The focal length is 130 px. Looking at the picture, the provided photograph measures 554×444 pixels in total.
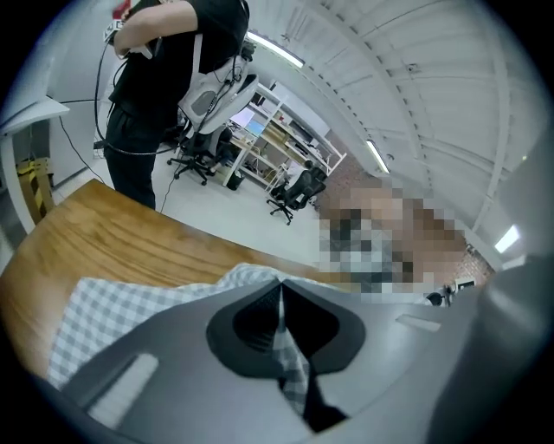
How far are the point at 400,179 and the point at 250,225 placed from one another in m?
4.151

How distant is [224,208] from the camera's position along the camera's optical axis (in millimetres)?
1507

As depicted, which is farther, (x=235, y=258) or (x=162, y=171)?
(x=162, y=171)

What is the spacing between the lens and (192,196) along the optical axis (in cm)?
128.1

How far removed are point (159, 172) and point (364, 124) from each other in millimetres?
4088

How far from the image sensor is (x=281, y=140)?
2442mm

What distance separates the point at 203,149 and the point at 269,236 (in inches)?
51.23

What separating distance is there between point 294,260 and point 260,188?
1.707 meters

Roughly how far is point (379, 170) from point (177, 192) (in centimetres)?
519.7

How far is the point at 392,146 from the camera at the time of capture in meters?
2.363

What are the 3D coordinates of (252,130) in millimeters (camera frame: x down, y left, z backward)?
(-1362, 439, -1859)

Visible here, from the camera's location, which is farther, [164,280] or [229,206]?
[229,206]

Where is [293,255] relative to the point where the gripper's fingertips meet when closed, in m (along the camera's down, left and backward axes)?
(0.468, -0.166, -1.610)

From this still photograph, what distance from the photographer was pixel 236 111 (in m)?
0.495

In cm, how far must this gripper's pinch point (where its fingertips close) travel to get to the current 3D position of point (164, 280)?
19.0

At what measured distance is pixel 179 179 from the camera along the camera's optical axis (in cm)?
129.6

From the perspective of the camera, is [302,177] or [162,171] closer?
[162,171]

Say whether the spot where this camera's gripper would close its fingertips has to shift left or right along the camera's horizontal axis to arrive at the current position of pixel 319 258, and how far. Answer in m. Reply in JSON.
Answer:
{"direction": "right", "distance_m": 0.671}

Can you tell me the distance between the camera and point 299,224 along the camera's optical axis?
2711 mm

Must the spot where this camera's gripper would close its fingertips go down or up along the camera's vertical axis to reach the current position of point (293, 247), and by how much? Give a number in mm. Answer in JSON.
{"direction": "down", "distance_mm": 397}

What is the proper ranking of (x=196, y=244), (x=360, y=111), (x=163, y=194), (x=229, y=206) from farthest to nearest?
1. (x=360, y=111)
2. (x=229, y=206)
3. (x=163, y=194)
4. (x=196, y=244)

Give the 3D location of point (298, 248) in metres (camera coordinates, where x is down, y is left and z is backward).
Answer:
(0.483, -0.274, -1.948)

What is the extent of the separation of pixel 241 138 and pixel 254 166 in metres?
1.219

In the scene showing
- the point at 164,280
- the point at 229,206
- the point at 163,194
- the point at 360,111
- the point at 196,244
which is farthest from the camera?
the point at 360,111

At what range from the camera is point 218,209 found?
142.9 cm

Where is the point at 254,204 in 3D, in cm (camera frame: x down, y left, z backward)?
(-19.5, 41.4, -207.5)

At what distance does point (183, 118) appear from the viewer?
1261 mm
